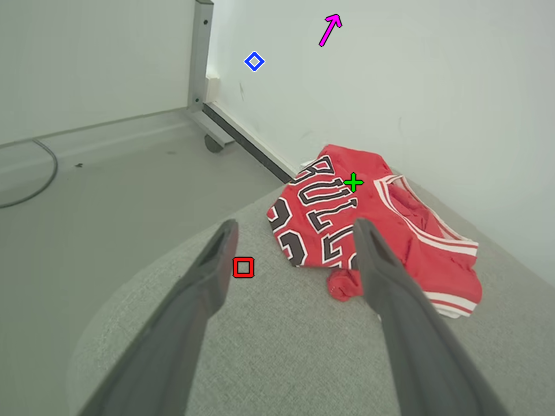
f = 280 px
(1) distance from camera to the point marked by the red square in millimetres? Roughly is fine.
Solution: about 279 millimeters
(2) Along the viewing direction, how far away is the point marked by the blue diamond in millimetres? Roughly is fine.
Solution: about 771 millimeters
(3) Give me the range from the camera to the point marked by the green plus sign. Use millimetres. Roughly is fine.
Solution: about 323 millimeters
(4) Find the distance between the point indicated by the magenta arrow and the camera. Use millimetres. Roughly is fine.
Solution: about 596 millimeters
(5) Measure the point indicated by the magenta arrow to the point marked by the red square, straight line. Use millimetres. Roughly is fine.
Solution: about 589 millimeters
